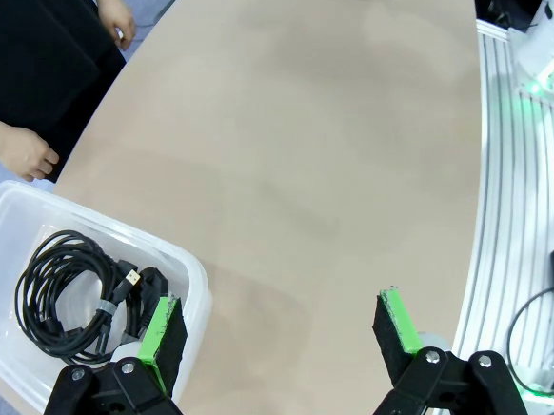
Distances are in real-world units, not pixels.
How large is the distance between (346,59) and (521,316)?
51.6 centimetres

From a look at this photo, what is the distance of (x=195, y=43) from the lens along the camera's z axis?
21.48 inches

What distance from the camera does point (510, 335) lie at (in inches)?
17.76

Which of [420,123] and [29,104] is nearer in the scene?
[420,123]

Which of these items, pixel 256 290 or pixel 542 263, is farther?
pixel 542 263

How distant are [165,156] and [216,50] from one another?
210mm

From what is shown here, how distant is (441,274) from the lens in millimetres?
368

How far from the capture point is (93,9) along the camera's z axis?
0.62 m

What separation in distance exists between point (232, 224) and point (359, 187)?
16.2 centimetres

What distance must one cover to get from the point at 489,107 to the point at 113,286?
0.74m

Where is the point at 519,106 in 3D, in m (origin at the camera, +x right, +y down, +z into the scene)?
(0.534, -0.228, 0.609)

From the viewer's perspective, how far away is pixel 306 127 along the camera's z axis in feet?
1.50

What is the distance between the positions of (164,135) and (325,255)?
0.931 ft

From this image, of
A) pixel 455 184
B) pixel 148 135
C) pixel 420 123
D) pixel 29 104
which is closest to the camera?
pixel 455 184

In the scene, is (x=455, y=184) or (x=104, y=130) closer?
(x=455, y=184)

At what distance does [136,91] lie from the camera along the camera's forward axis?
518 mm

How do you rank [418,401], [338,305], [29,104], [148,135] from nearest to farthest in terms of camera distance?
[418,401] → [338,305] → [148,135] → [29,104]

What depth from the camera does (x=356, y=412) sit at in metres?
0.32

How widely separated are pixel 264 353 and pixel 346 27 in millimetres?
516

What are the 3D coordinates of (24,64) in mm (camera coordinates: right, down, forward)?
(-456, -261, 466)

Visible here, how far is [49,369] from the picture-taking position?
0.35m

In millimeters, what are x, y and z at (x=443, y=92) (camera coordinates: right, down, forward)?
(250, -174, 461)

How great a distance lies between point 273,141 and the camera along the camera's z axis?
17.85 inches
